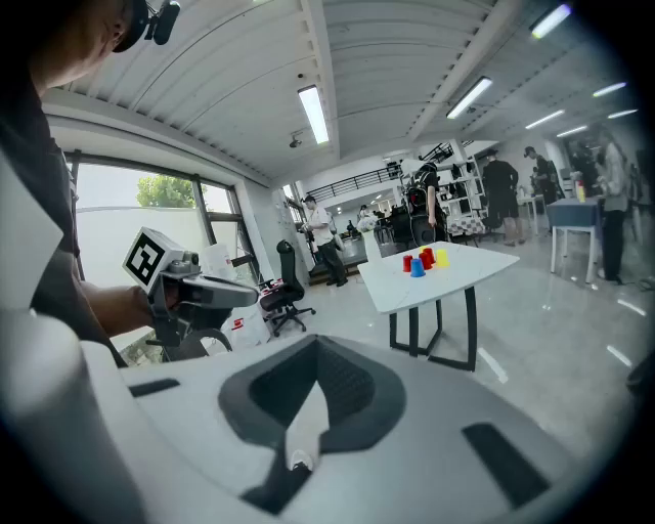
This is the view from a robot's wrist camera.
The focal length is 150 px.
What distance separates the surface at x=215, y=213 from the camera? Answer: In camera coordinates, the surface at x=215, y=213 has a depth of 2.20 m.
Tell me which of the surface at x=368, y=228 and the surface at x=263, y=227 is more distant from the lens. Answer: Between the surface at x=368, y=228 and the surface at x=263, y=227, the more distant from the lens is the surface at x=263, y=227.
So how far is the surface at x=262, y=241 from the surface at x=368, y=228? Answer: Between the surface at x=262, y=241 and the surface at x=368, y=228, the distance is 2.39 m.
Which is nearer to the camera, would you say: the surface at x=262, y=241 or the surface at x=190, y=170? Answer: Checking the surface at x=262, y=241 against the surface at x=190, y=170, the one with less depth is the surface at x=190, y=170.
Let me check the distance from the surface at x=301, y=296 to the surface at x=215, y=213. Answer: The distance from the surface at x=301, y=296 to the surface at x=215, y=213 is 1.94 m.
